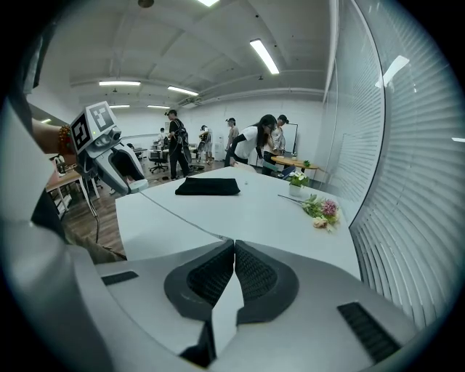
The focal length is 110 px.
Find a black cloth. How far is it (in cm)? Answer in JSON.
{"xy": [208, 187], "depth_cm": 62.8}
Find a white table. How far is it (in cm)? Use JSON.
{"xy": [290, 225], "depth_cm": 38.1}
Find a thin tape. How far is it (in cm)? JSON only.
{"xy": [182, 217], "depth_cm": 38.3}
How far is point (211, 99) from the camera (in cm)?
390.6
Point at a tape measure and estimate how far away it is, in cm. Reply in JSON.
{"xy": [139, 188], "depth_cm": 18.7}
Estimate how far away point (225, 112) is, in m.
4.193
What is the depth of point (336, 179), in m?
0.765
